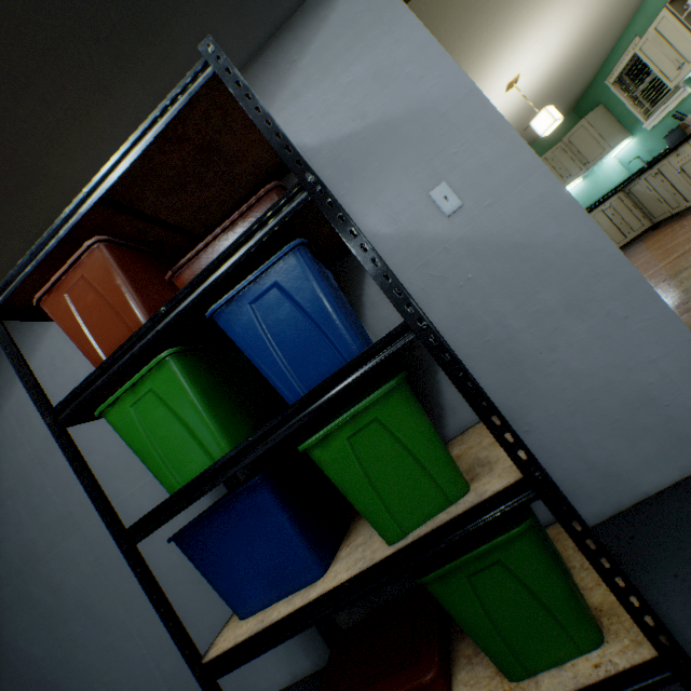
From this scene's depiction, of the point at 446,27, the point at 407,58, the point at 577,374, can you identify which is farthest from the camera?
the point at 446,27

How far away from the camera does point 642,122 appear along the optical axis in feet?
16.9

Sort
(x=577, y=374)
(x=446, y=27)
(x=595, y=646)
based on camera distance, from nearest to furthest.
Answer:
(x=595, y=646) < (x=577, y=374) < (x=446, y=27)

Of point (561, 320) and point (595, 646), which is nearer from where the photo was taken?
point (595, 646)

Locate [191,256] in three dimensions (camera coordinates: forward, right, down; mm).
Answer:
(1075, -479, -277)

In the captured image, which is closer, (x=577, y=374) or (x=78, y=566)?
(x=577, y=374)

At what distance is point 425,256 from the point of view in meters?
1.45

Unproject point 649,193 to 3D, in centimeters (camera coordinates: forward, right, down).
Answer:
(517, 455, -227)

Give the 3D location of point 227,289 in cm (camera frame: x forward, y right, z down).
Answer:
(119, -41, -19)

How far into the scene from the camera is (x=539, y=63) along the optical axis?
3.85 metres

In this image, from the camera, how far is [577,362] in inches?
52.4

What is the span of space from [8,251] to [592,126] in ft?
24.8

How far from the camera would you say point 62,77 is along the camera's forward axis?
123cm

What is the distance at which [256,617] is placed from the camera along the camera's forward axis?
3.63ft

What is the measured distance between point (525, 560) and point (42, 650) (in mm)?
2831

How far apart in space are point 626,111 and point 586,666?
23.8 feet

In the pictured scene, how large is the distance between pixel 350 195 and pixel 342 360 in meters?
0.88

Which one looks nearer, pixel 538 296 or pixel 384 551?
pixel 384 551

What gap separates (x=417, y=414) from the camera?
94 cm

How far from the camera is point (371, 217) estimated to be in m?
1.50

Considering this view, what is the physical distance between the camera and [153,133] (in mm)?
1026

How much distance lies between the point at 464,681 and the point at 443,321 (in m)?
1.17

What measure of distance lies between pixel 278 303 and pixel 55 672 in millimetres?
2739
